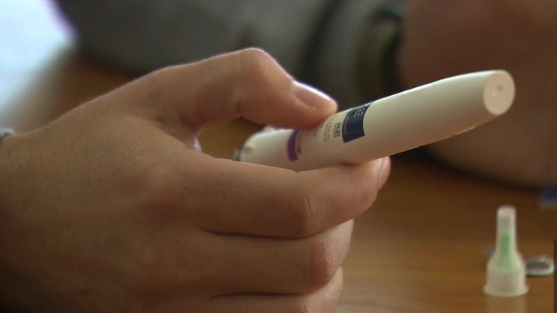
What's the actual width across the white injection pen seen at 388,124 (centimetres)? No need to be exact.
2
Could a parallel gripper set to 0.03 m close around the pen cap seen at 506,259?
yep
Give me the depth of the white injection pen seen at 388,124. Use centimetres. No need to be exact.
39
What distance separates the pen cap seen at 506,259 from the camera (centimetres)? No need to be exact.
46
